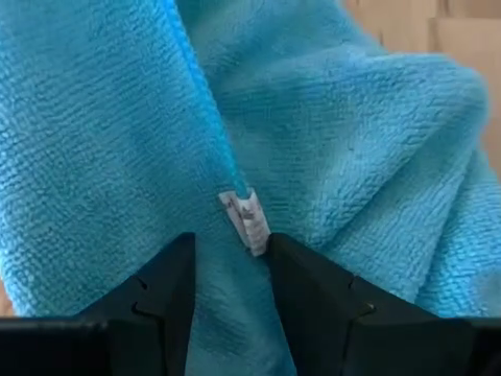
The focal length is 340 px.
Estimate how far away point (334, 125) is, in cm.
11.4
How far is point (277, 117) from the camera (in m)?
0.120
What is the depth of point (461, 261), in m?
0.100
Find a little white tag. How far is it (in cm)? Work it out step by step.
Position in the image: (244, 218)
Opposite edges: (235, 192), (264, 250)
Size in the image = √((264 − 235)² + (250 − 192)²) = 65 px
True size ≈ 2.1 cm
Depth = focal length × true size / size in the image = 340 × 2.1 / 65 = 11.0 cm
